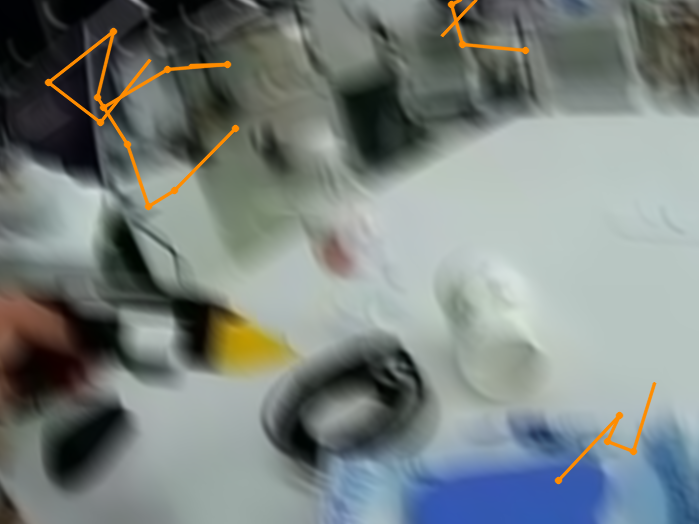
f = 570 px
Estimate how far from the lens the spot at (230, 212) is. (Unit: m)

around 4.3 m

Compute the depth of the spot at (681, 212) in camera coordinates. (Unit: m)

around 0.5 m

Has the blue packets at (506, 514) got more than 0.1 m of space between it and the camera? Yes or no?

yes

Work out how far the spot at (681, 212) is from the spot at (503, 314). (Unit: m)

around 0.3 m

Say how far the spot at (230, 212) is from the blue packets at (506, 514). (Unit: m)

around 4.2 m

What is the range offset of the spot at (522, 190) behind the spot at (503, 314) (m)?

around 0.4 m

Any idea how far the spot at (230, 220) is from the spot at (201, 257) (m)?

around 1.9 m

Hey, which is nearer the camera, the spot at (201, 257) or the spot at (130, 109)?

the spot at (201, 257)

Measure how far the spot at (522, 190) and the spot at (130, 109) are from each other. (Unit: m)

around 5.4 m

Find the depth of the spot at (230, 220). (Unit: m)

around 4.1 m

